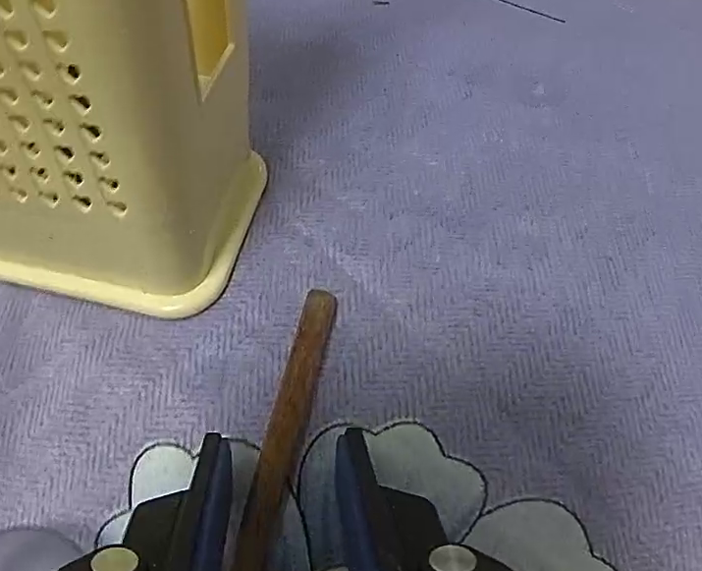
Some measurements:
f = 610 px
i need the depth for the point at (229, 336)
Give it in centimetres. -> Approx. 14.6 cm.
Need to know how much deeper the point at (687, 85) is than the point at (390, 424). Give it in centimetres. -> Approx. 8.2 cm.
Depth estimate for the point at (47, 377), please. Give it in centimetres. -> Approx. 13.6 cm.
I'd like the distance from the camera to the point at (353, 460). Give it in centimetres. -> Approx. 10.9 cm.
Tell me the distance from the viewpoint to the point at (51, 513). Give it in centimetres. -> Approx. 11.7 cm.
